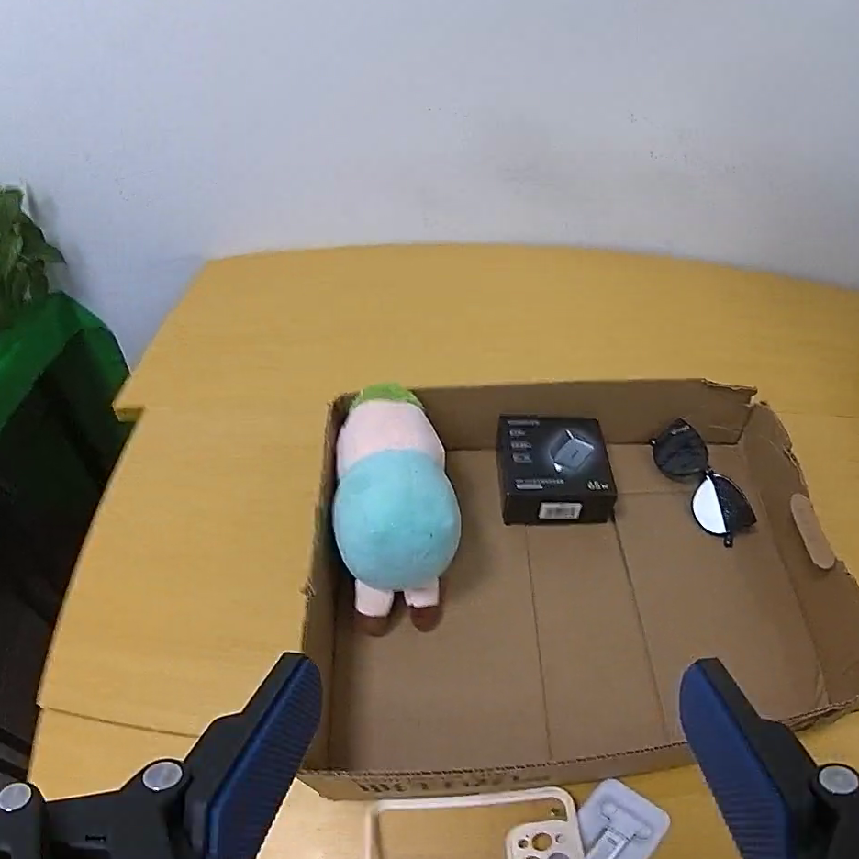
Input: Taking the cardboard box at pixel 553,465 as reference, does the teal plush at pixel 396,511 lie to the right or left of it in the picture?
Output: left
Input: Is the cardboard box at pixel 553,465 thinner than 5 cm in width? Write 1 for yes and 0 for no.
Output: 0
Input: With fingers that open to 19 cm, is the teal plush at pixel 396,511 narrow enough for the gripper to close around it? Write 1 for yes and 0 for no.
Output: 1
